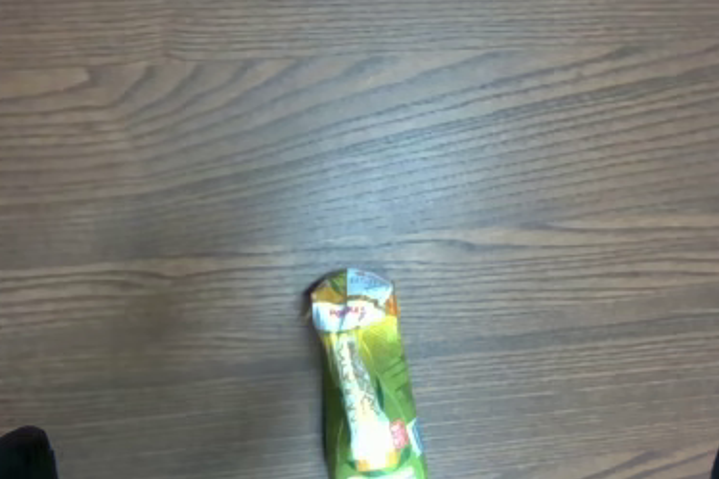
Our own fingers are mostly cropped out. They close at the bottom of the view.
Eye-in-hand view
The fingertips would draw level with the packet located at [372, 441] after a forward move of two hundred millimetres.
